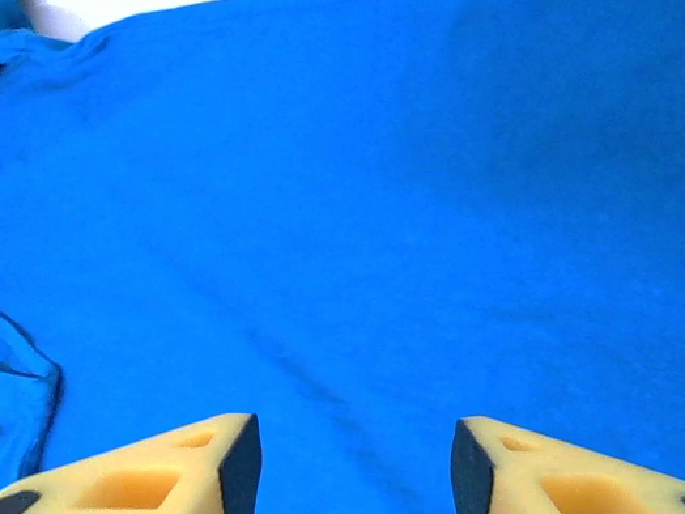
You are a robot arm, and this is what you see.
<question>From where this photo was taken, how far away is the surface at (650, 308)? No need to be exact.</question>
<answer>147 millimetres</answer>
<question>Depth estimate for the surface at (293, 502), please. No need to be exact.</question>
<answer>196 millimetres</answer>
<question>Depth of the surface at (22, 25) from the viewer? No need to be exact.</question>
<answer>275 millimetres</answer>
